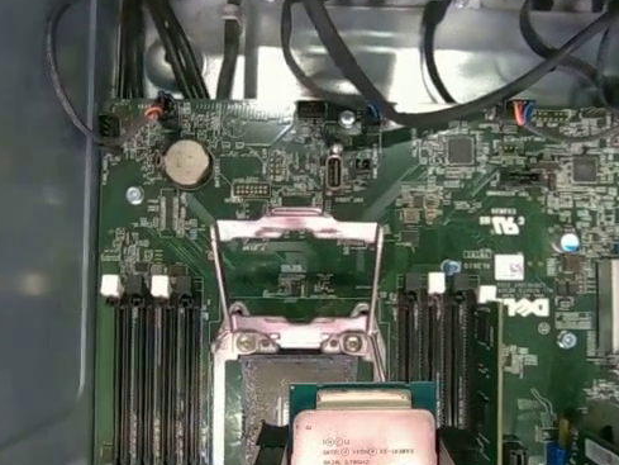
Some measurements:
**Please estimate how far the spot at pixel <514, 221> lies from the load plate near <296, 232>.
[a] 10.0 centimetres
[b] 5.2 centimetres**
a

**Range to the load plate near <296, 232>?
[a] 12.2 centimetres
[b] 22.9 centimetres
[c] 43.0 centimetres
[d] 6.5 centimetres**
b

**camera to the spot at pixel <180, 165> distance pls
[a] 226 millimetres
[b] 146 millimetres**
a

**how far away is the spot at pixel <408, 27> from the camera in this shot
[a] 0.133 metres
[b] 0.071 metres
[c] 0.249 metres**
c

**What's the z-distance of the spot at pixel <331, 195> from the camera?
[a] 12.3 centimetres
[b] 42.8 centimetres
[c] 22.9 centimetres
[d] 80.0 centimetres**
c

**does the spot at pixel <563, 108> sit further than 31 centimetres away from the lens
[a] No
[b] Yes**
a

